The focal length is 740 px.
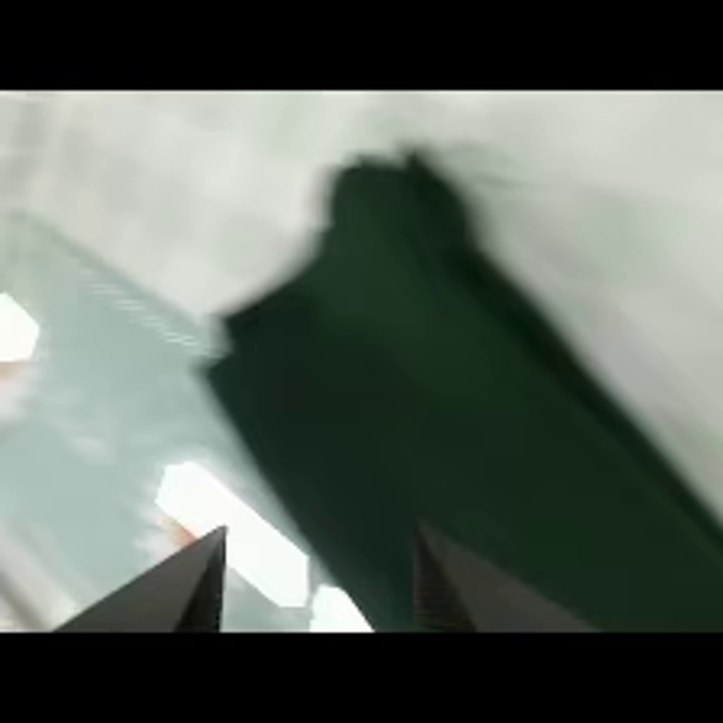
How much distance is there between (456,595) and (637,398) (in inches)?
8.50

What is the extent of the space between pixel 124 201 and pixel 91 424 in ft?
0.608

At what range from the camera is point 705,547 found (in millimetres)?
322

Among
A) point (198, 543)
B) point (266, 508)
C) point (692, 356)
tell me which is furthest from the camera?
point (266, 508)

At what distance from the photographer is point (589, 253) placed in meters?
0.339

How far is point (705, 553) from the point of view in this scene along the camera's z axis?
32.2cm

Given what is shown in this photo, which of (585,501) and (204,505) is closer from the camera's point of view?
(585,501)

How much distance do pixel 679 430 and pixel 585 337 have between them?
5.8cm

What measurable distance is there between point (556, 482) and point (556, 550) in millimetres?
33

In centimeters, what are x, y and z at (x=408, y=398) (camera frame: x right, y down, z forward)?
(5.2, -0.2, 40.6)

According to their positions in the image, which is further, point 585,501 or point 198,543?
point 585,501

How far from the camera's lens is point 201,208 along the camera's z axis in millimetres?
515

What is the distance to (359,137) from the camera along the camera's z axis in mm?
420

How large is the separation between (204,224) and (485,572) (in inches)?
15.94

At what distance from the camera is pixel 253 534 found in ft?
1.663

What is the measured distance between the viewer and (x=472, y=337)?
38.3 centimetres

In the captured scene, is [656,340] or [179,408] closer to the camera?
[656,340]

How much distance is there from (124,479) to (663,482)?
0.411m

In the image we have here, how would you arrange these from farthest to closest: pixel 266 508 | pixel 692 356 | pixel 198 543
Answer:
pixel 266 508, pixel 692 356, pixel 198 543

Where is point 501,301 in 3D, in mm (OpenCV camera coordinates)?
(94, -50, 372)

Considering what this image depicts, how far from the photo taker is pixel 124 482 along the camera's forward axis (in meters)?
0.599

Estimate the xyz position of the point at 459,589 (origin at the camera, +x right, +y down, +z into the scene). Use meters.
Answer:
(0.030, 0.039, 0.154)

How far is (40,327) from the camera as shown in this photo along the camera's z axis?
2.190ft
